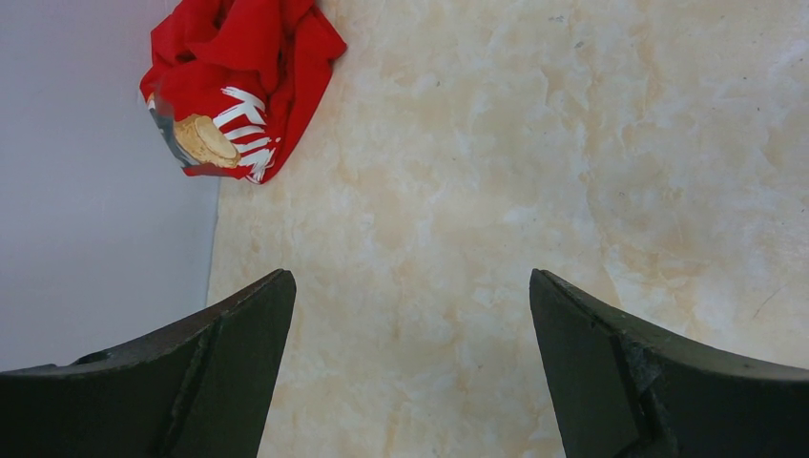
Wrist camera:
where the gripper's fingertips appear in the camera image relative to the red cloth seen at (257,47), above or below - Below.
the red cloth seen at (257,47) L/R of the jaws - Left.
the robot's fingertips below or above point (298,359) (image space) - Above.
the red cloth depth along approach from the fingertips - 27 centimetres.
